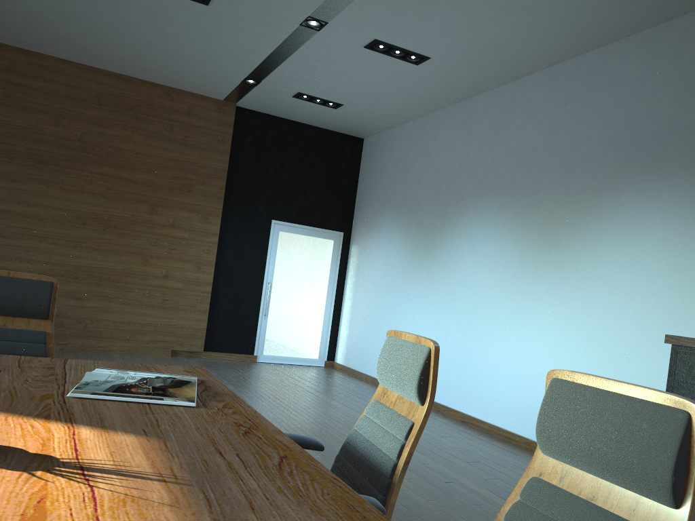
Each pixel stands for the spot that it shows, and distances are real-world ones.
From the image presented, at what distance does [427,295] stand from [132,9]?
448 cm

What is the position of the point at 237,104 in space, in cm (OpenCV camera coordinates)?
(-159, -266, 871)

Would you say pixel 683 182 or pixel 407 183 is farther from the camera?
pixel 407 183

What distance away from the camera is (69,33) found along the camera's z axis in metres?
6.78

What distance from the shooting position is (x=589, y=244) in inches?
206

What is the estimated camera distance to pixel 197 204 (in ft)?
27.9

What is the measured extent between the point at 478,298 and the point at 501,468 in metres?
2.20

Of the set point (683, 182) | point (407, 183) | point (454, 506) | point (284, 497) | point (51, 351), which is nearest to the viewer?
point (284, 497)

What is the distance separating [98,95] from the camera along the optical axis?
7887mm

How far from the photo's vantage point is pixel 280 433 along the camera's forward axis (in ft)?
5.79

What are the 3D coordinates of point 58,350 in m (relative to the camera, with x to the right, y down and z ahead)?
(-3.71, 0.80, 7.73)

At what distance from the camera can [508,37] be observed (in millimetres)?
5458

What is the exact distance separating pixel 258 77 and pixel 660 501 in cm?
719

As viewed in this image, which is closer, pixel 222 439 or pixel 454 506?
pixel 222 439

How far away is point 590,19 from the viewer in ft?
16.2

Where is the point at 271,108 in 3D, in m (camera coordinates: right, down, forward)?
(-1.10, -2.60, 8.69)

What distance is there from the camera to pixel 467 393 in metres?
6.51

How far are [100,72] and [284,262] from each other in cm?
360

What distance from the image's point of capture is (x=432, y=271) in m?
7.41

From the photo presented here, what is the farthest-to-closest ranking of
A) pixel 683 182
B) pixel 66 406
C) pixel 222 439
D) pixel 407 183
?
pixel 407 183
pixel 683 182
pixel 66 406
pixel 222 439

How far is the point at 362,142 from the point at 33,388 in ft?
27.2

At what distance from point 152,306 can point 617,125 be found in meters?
6.16
